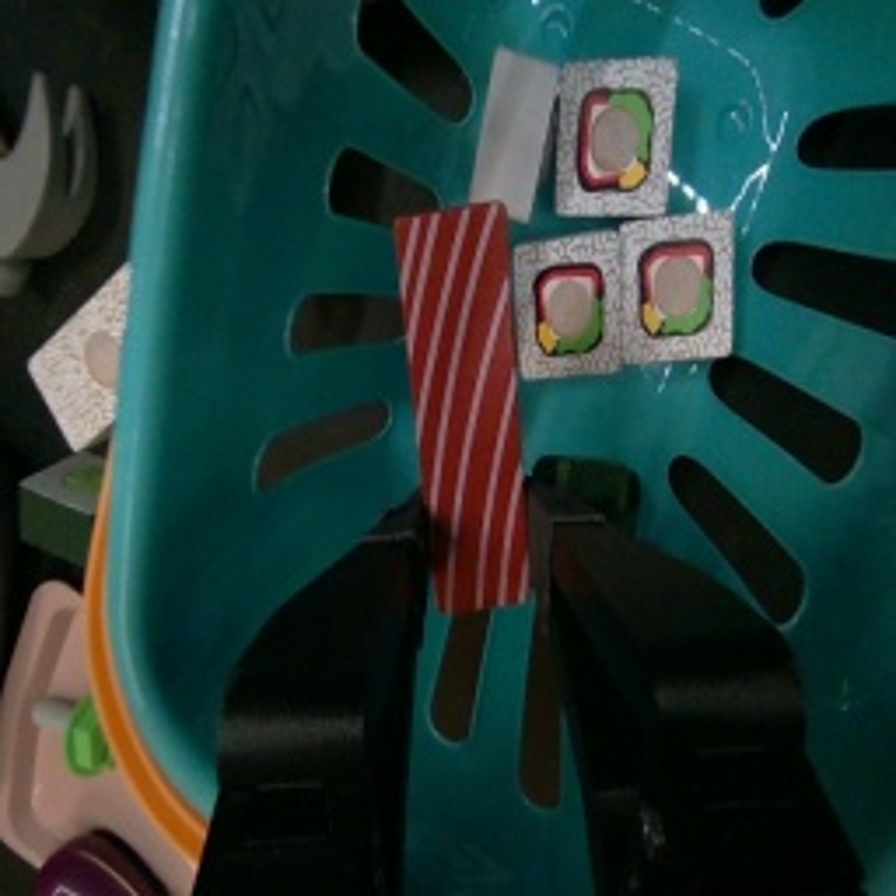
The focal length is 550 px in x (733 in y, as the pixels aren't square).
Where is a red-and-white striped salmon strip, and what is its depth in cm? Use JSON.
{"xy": [467, 407], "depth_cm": 12.7}
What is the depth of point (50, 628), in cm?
28.6
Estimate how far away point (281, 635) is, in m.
0.082
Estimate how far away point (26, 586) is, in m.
0.287
